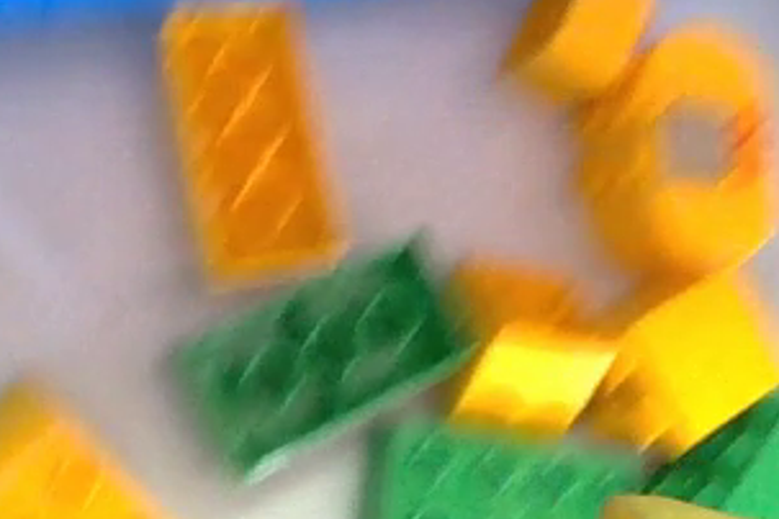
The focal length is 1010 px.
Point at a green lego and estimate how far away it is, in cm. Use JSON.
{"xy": [361, 337], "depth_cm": 23.3}
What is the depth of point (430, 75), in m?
0.277
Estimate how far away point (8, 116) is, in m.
0.244
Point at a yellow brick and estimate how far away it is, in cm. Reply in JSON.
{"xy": [34, 499], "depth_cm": 20.8}
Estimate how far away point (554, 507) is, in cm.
23.8
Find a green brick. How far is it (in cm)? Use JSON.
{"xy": [492, 510], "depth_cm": 23.4}
